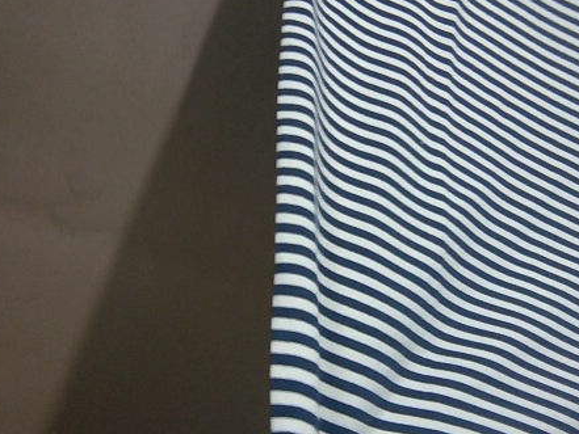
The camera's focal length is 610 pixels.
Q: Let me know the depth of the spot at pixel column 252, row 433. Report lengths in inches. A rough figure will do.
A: about 12 inches
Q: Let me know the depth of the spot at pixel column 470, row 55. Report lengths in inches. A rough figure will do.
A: about 12 inches
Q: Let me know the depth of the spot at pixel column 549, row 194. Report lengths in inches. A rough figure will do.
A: about 12 inches
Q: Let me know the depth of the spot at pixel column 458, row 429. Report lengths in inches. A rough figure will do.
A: about 10 inches
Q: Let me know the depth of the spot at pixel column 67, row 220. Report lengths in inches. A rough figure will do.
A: about 11 inches
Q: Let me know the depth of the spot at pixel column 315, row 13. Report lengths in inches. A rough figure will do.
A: about 10 inches
